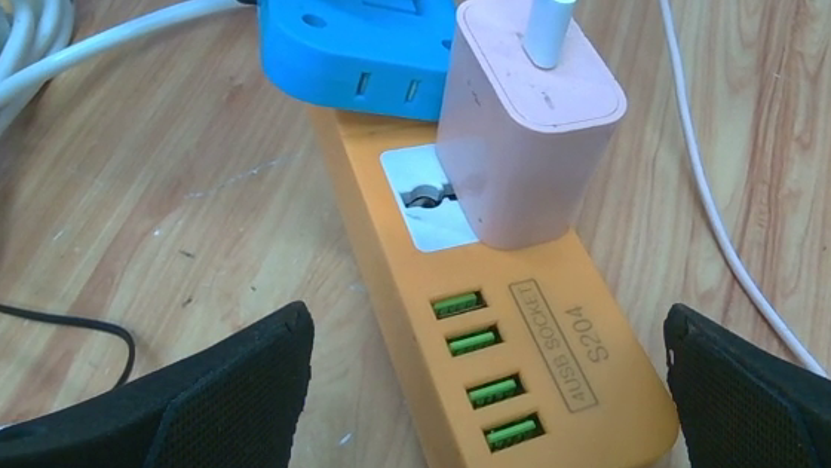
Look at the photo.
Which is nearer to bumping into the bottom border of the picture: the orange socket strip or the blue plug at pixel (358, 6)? the orange socket strip
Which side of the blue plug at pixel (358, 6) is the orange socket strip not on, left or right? left
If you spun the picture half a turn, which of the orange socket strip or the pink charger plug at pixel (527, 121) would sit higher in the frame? the orange socket strip
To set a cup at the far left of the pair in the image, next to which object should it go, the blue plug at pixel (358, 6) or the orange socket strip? the blue plug
